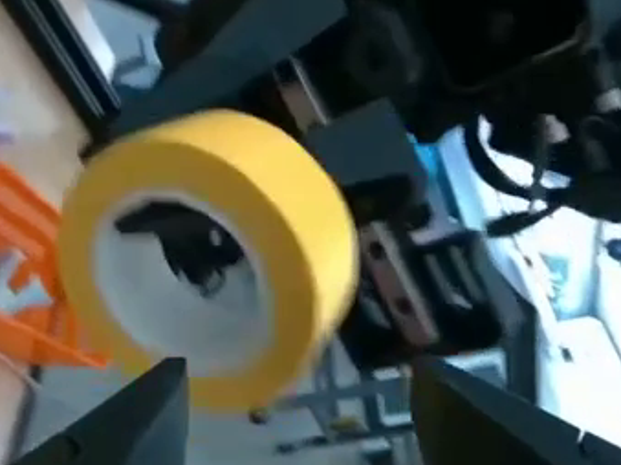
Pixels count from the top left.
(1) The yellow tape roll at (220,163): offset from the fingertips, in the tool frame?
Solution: left: 0.6 inches / up: 1.4 inches / forward: 0.8 inches
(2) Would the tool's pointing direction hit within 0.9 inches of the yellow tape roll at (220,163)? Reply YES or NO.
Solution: NO
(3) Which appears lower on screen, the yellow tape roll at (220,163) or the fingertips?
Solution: the fingertips
